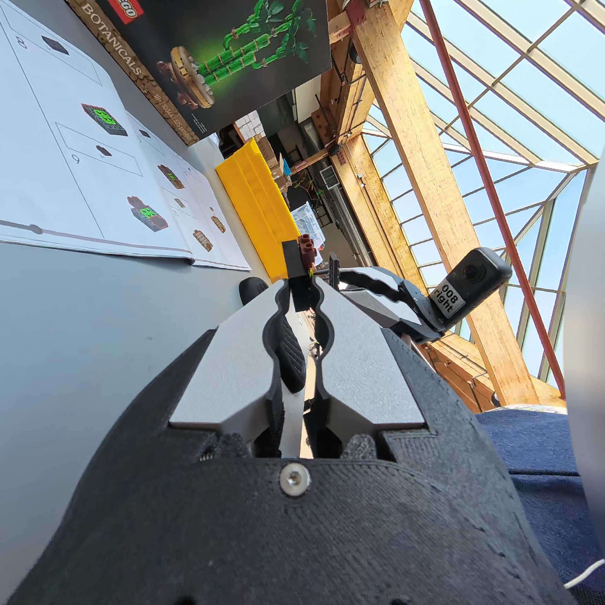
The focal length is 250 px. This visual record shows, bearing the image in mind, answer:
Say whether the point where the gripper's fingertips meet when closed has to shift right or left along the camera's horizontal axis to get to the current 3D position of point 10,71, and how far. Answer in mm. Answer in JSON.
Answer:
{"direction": "left", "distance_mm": 164}

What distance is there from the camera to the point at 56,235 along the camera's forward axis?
0.126 metres

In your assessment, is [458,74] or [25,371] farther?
[458,74]

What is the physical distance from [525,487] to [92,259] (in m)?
0.375

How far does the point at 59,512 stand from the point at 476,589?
0.118 meters

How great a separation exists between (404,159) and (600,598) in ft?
16.252

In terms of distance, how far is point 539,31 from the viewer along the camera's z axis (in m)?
3.572

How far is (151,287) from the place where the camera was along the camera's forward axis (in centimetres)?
17.7

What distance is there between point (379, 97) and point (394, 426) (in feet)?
17.153

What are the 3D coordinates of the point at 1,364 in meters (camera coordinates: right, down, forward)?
(-0.102, 0.021, 0.086)

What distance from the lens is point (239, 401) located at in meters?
0.069

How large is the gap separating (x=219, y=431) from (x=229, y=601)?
1.19 inches

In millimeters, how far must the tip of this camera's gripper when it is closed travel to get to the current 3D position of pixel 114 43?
366

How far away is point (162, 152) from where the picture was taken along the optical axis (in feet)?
0.999

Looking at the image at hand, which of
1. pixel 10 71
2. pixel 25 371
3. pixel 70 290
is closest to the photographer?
pixel 25 371

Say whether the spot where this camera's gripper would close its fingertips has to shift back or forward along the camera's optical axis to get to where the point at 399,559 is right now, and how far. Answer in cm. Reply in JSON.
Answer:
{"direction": "back", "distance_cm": 11.2}

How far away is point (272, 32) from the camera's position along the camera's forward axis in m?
0.326

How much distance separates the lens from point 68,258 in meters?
0.127

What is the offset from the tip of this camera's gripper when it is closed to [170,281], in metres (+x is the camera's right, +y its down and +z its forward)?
(-0.105, -0.003, 0.050)

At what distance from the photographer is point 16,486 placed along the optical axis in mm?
77

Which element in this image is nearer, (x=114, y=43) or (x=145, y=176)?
(x=145, y=176)

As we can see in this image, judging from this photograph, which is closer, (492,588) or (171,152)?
(492,588)

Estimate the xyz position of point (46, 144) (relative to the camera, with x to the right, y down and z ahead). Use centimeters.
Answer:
(-14.6, -9.0, 14.4)

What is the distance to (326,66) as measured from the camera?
1.278ft

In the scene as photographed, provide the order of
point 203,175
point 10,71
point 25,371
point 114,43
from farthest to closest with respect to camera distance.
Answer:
point 203,175 → point 114,43 → point 10,71 → point 25,371

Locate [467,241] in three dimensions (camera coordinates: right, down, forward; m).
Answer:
(2.784, -1.029, 4.283)
